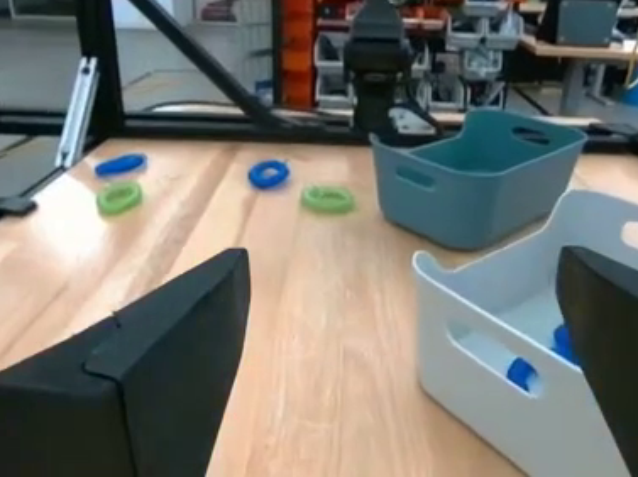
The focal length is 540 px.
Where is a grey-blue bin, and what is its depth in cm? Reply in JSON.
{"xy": [471, 186], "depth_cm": 44.3}
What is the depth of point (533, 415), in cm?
25.4
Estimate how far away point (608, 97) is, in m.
3.874
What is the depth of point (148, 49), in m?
4.802
